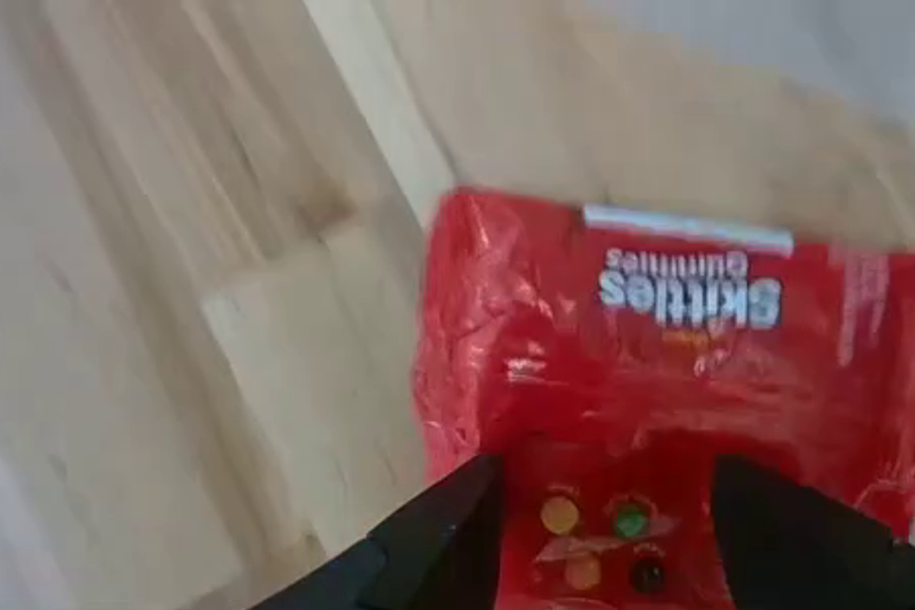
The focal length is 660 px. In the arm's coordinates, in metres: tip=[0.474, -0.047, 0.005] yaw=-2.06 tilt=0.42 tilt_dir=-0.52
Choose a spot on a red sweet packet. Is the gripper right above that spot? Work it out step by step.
Red sweet packet: at (693, 386)
Where the gripper would land: (615, 482)
Offset right in the picture ≈ 0.013 m
Offset up in the picture ≈ 0.016 m
Picture right, in the arm's axes = (cos(yaw), sin(yaw)) = (cos(-2.06), sin(-2.06)) = (-0.470, -0.883)
Picture up, in the arm's axes = (-sin(yaw), cos(yaw)) = (0.883, -0.470)
Move = offset right × picture right + offset up × picture up = 0.013 × (-0.470, -0.883) + 0.016 × (0.883, -0.470) = (0.008, -0.019) m
New position = tip + move = (0.474, -0.047) + (0.008, -0.019) = (0.482, -0.066) m
Distance to move = √(0.008² + (-0.019)²) = 0.021 m
Lined up (within 0.02 m)? 0.021 ≥ 0.02, so no
